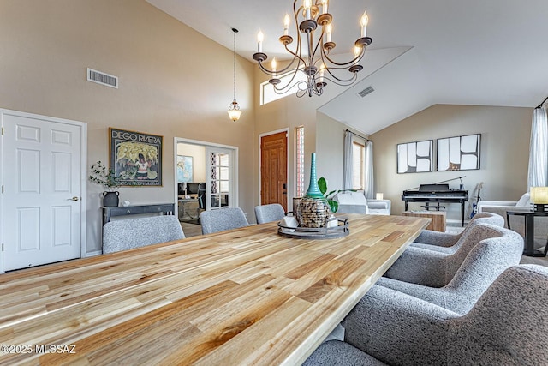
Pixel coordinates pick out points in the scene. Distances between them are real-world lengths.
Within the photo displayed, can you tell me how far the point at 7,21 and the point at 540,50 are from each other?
254 inches

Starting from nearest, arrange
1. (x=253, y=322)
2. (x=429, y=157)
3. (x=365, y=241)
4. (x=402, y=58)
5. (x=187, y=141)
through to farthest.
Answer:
(x=253, y=322) → (x=365, y=241) → (x=402, y=58) → (x=187, y=141) → (x=429, y=157)

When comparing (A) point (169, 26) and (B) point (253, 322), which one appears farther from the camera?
(A) point (169, 26)

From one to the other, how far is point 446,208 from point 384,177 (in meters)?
1.66

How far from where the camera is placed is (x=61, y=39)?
3.19 meters

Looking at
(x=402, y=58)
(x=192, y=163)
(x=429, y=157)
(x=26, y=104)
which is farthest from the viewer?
(x=192, y=163)

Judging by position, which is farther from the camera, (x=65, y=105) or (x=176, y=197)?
(x=176, y=197)

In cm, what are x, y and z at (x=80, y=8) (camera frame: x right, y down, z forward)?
(-274, -247, 333)

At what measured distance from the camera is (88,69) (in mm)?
3396

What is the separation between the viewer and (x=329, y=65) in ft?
15.1

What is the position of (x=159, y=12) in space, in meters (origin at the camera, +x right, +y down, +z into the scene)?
(-1.99, -2.97, 4.11)

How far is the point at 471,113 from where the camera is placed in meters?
5.62

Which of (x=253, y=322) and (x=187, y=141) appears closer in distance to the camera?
(x=253, y=322)

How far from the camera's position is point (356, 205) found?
4.23 meters

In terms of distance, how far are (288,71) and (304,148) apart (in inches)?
66.2

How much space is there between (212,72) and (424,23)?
375cm

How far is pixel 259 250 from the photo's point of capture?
3.41 feet

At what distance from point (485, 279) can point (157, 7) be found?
541 centimetres

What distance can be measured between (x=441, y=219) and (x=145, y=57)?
5407 millimetres

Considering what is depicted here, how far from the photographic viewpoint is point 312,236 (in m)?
1.26

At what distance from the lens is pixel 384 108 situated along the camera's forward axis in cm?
551

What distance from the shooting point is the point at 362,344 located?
2.57 feet

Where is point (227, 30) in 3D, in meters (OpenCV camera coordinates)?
(-0.87, -2.85, 4.41)
